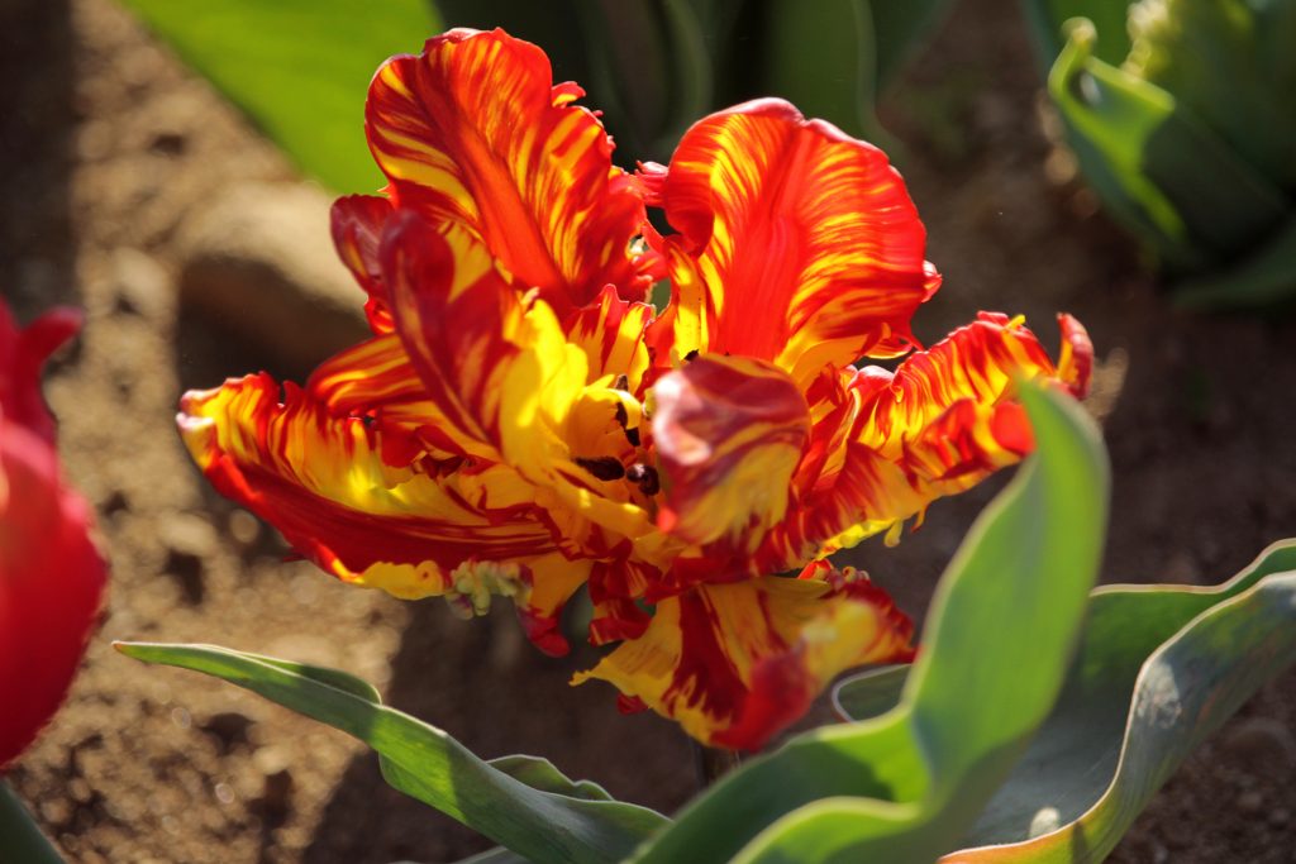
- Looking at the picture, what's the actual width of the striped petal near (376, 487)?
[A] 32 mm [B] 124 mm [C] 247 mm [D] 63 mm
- [A] 32 mm
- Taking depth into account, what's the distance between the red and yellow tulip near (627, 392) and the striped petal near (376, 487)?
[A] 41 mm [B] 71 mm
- [A] 41 mm
